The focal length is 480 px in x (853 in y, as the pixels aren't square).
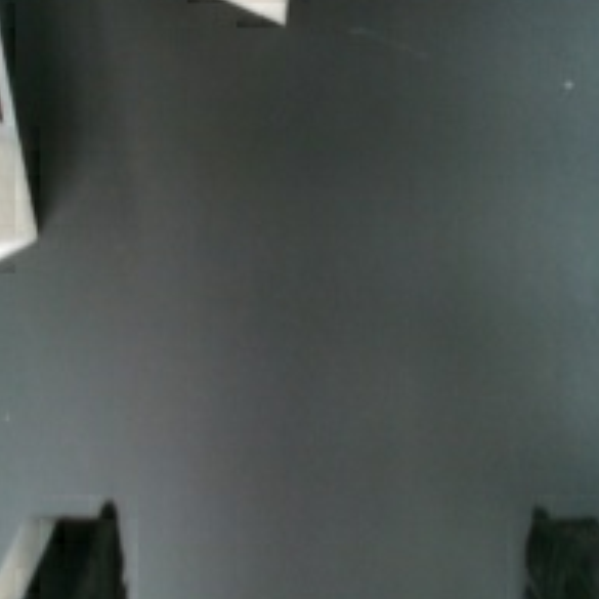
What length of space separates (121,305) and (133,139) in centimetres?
3.1

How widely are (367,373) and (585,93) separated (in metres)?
0.088

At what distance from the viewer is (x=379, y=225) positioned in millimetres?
160

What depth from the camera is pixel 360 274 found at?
161 mm

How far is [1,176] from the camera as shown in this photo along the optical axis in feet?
0.456

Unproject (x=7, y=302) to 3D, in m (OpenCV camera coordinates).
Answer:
(-0.095, 0.001, 0.157)

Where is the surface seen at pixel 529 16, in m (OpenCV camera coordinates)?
(0.074, -0.051, 0.158)

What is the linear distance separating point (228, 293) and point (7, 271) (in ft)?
0.234

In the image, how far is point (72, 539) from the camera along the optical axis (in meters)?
0.075

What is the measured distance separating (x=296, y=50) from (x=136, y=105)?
5.2cm

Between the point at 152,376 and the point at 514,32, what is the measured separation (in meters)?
0.134

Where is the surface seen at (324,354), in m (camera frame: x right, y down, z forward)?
(0.008, 0.010, 0.162)

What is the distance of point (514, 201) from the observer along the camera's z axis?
0.530ft

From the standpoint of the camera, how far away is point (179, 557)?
0.163 meters

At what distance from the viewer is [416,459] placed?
165 mm

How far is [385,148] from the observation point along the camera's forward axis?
15.8 centimetres

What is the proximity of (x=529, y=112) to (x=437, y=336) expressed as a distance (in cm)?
5.1

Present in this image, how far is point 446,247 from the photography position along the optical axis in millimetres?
161
